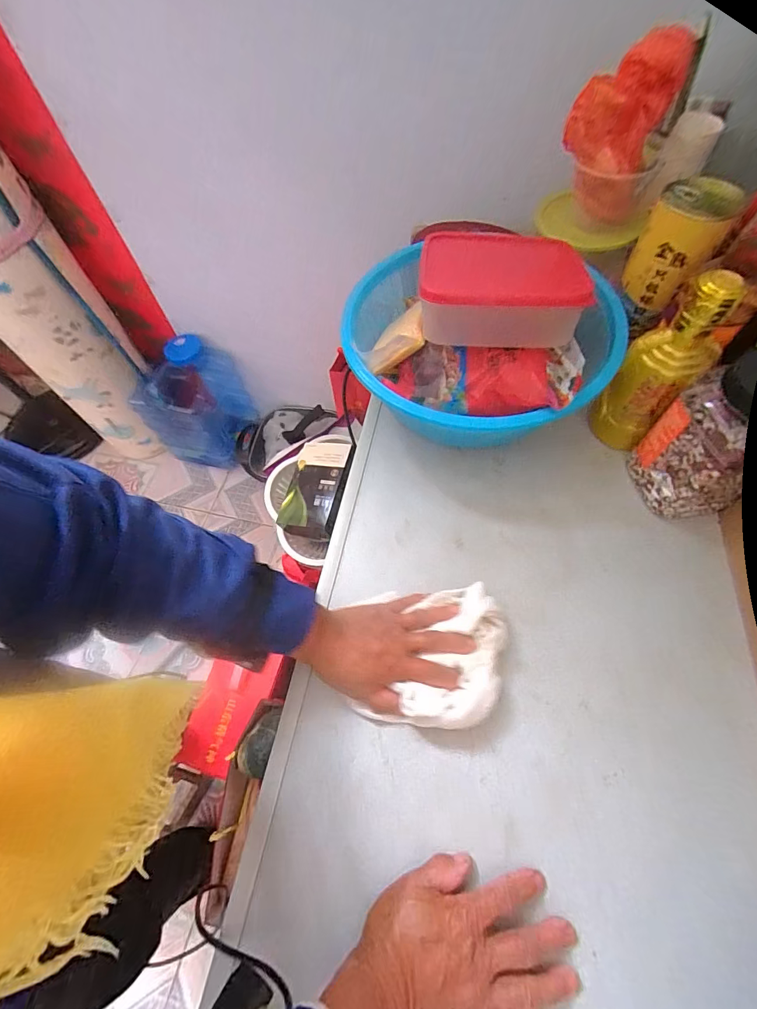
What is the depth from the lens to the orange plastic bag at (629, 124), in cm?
48.5
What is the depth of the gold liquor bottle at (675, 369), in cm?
46.1
